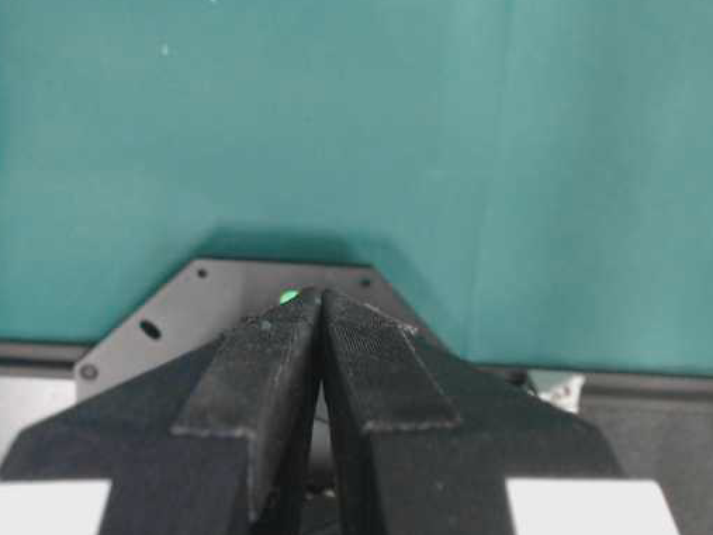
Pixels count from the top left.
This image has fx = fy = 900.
Distance, the surface at [571, 103] to the surface at [28, 258]? [centimetres] No need to be exact.
Answer:
28
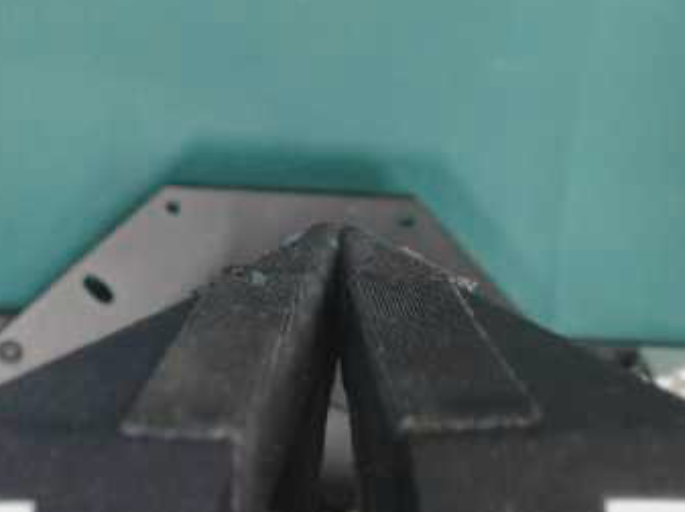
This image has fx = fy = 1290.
Distance, the surface at [295, 212] to the surface at [328, 177]? [centimetres] No need to be exact.
Answer:
2
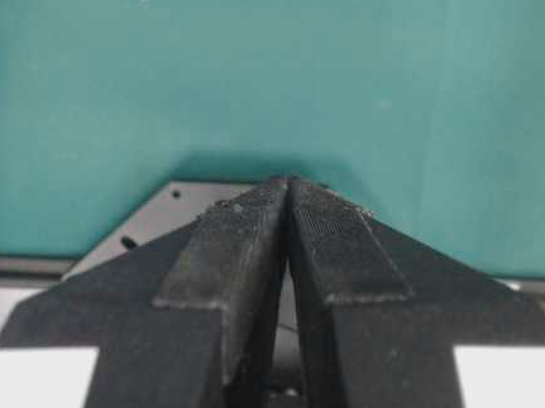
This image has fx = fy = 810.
Distance, the surface at [486, 263] to the surface at [281, 108]? [centimetres] No need to be exact.
Answer:
15
